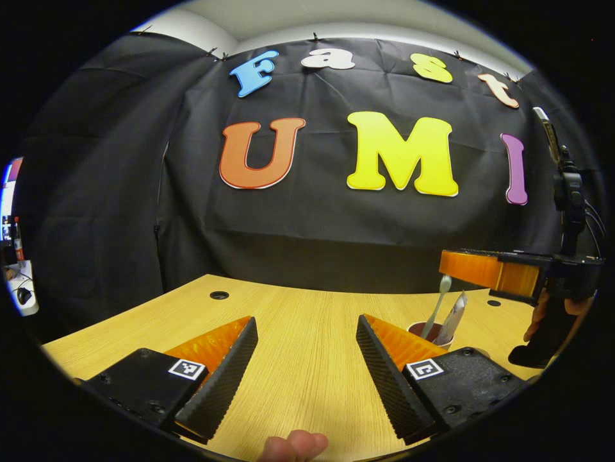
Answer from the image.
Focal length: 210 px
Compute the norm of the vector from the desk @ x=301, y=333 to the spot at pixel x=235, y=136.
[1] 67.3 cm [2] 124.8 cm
1
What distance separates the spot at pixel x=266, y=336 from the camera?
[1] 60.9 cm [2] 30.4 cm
2
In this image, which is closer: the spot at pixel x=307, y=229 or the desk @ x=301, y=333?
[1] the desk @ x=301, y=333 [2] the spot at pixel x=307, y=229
1
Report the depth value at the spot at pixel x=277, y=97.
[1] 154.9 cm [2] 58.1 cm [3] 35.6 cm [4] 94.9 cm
2
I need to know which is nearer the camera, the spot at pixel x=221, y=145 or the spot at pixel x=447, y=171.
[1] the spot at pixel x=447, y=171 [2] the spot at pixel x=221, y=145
1
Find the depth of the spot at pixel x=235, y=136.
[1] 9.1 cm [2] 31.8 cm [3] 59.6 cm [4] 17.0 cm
3
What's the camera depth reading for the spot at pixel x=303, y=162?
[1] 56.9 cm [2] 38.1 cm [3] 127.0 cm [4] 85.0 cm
1
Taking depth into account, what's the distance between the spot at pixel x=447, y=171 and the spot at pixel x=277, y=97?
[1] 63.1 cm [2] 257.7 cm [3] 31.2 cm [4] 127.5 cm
1
